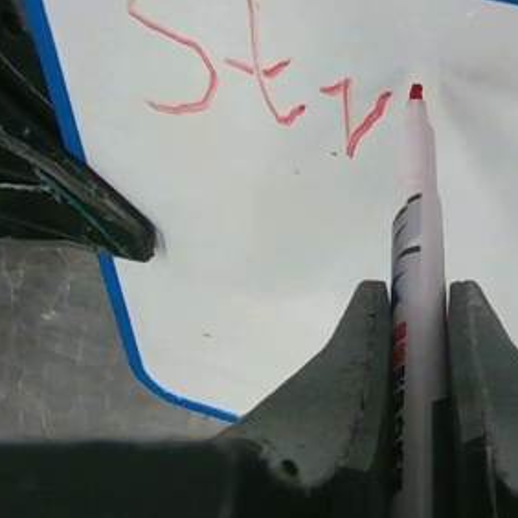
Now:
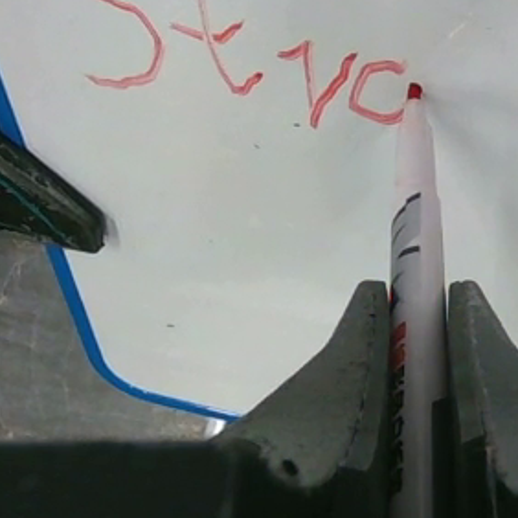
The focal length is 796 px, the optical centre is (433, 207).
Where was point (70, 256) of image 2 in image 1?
[120, 266]
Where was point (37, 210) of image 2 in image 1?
[95, 221]
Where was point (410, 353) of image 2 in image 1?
on the gripper
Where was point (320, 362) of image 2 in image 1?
on the gripper
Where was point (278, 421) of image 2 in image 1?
on the gripper
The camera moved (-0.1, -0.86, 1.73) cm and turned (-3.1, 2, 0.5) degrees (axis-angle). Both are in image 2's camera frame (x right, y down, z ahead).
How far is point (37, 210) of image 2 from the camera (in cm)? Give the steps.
In image 1: (95, 221)
Lens distortion: small
With the camera's turn undone = (95, 221) rotated by (3.1, -2, -0.5) degrees = (61, 181)
Disparity in y = 181 - 210 = -29 px
Pixels from centre = 181 - 207 = -26 px
Depth = (focal length * move down - pixels from centre * move ahead) / disparity = (796 * (-0.86) - (-26) * 1.73) / (-29) = (-684.56 - (-44.98)) / (-29) = -639.58 / (-29) = 22.1 cm
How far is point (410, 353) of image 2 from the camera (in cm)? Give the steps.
In image 1: it moves with the camera, so can't triangulate
Estimated depth ~ 11.6 cm
